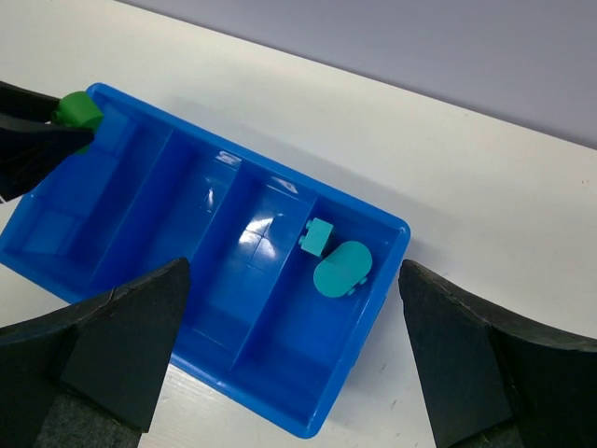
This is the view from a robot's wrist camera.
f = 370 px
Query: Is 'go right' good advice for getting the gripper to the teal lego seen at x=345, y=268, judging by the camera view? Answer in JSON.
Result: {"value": "yes"}
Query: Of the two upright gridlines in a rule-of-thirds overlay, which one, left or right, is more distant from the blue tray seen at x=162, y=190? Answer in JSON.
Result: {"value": "right"}
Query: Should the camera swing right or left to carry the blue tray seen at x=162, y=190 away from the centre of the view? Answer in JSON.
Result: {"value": "right"}
